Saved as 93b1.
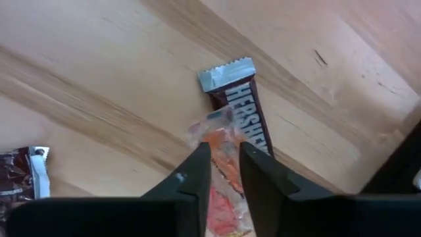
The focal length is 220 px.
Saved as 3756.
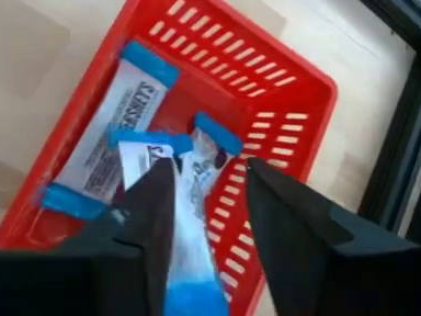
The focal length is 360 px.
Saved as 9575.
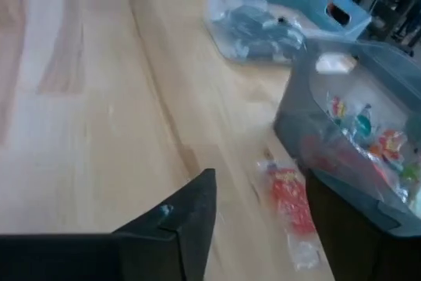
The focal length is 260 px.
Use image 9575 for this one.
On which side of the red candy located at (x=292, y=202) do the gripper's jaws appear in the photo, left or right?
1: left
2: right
1: left
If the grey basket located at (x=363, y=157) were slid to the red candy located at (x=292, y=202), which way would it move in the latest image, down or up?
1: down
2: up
1: down
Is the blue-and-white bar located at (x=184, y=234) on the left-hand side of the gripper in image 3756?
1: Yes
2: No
1: Yes
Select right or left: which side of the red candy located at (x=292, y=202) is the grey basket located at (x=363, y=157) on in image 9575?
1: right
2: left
1: right
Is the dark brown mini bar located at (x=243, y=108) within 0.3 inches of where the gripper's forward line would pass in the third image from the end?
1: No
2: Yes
1: No
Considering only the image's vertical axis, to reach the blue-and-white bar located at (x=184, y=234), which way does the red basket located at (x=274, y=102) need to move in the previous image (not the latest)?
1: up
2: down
2: down
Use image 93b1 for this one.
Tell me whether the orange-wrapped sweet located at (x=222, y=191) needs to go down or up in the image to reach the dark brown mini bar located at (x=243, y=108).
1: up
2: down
1: up
